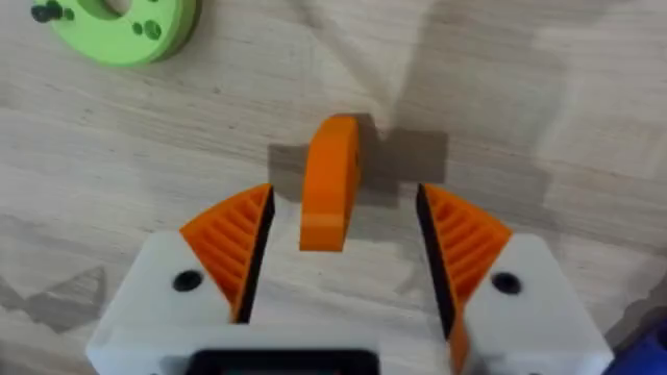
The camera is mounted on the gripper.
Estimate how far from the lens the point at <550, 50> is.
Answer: It's about 8.0in away.
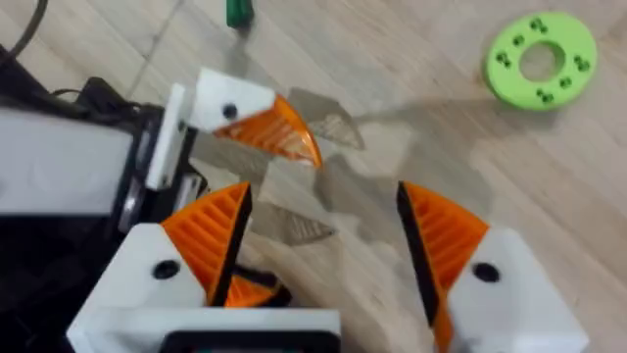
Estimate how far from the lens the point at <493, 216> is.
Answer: It's about 14.9in away.
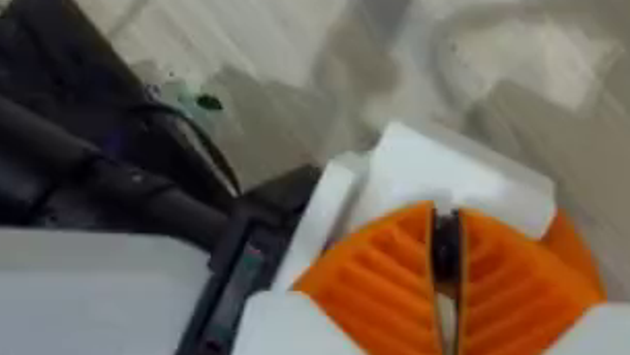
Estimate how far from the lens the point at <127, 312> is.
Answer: It's about 7.8in away.
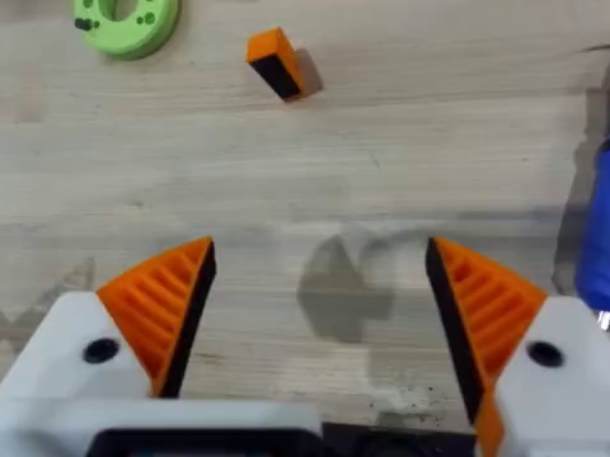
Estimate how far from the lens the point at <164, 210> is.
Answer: It's about 15.5in away.
